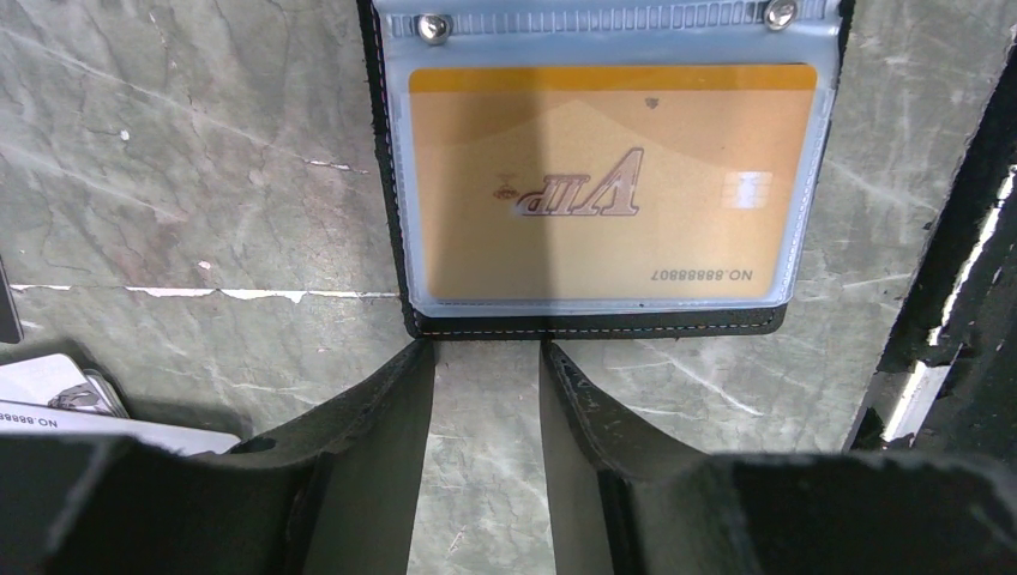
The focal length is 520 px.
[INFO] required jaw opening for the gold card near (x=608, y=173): 5.4 centimetres
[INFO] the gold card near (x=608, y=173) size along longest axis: 8.6 centimetres
